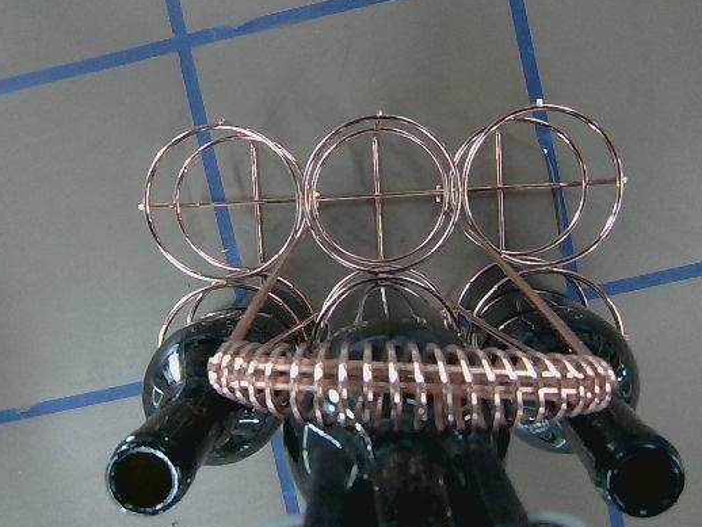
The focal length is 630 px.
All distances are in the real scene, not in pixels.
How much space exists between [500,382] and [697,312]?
1.239ft

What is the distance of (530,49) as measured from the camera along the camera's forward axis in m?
0.436

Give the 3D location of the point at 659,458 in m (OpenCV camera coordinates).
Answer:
(0.102, 0.065, 0.206)

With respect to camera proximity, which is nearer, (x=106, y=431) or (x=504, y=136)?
(x=504, y=136)

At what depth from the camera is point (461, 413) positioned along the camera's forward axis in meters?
0.142

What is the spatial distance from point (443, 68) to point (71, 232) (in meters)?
0.296

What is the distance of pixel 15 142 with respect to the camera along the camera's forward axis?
18.07 inches

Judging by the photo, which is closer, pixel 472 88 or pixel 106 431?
pixel 472 88

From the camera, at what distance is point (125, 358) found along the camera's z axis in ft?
1.555

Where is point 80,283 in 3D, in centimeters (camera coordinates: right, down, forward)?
(-20.1, 1.5, 46.9)

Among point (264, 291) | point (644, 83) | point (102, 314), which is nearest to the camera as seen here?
point (264, 291)

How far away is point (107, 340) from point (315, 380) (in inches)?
14.73

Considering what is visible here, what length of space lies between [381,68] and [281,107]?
0.077 metres

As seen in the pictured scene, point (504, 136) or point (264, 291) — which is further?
point (504, 136)

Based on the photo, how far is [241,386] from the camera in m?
0.146

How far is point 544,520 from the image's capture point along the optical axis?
0.382 feet

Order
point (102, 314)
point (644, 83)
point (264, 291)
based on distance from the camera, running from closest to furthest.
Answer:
point (264, 291) < point (644, 83) < point (102, 314)

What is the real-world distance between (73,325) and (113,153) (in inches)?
5.20

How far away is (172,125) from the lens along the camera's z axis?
45.3 centimetres

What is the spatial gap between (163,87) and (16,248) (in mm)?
162

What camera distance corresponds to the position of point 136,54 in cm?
44.8

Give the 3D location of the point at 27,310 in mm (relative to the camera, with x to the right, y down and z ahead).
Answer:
(-242, 35, 473)

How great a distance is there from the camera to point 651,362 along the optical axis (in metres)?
0.457
